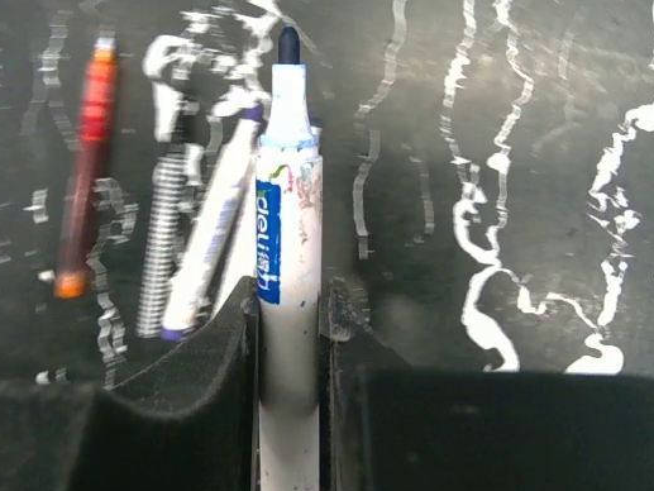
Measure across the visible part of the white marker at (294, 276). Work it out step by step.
True size ~ 1.4 cm
Endpoints: (257, 276), (321, 276)
Size in pixels = 321 - 257 = 64 px
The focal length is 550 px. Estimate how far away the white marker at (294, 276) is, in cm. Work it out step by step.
Depth = focal length * true size / size in pixels = 550 * 1.4 / 64 = 12.0 cm
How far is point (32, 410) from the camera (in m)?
0.032
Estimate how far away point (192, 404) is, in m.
0.065
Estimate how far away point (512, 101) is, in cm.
21.3
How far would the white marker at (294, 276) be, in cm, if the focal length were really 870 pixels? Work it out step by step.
Depth = focal length * true size / size in pixels = 870 * 1.4 / 64 = 19.0 cm
